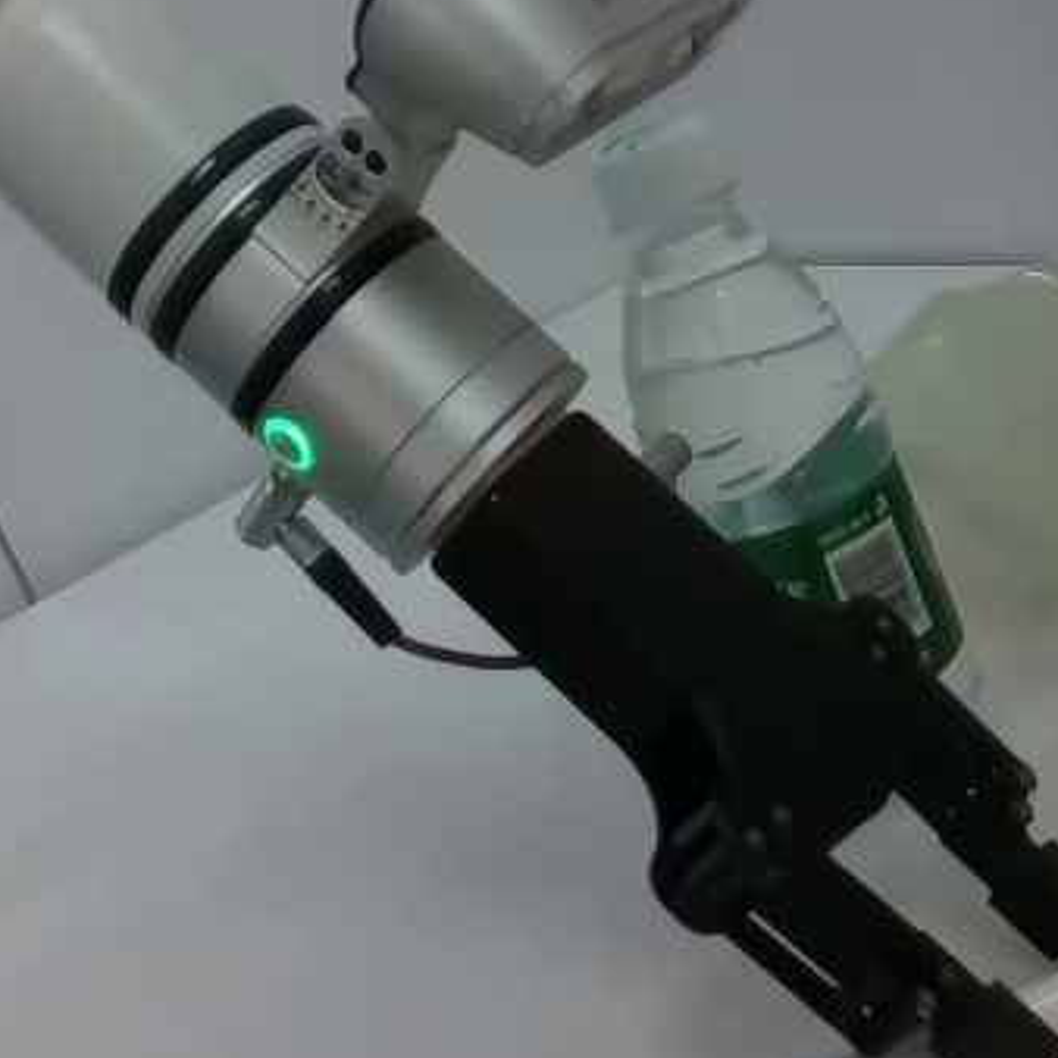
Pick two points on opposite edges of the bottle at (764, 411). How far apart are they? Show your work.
Physical size ≈ 4.7 cm
Opposite edges: (689, 441), (864, 372)
Size in the image = √((864 - 689)² + (441 - 372)²) = 188 px
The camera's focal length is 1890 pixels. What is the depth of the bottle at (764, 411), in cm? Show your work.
Depth = focal length · physical size / size in the image = 1890 · 4.7 / 188 = 47.2 cm
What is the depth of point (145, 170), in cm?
37.3
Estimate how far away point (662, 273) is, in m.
0.46
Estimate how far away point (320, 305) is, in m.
0.37
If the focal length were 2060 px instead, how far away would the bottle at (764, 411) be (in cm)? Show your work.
Depth = focal length · physical size / size in the image = 2060 · 4.7 / 188 = 51.5 cm
